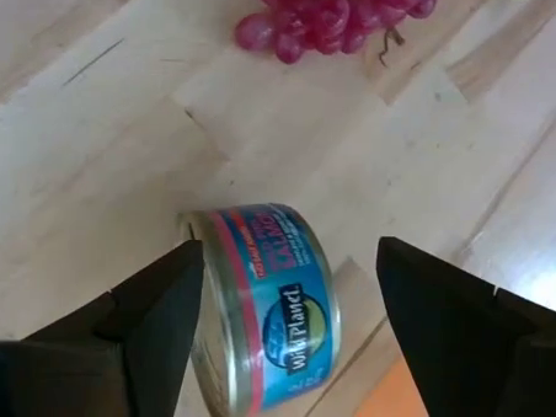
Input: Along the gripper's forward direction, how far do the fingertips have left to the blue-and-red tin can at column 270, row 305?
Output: 13 mm.
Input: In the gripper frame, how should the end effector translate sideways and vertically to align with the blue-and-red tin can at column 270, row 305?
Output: Left 8 mm, then down 25 mm.
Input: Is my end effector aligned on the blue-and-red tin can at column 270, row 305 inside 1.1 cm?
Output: No.
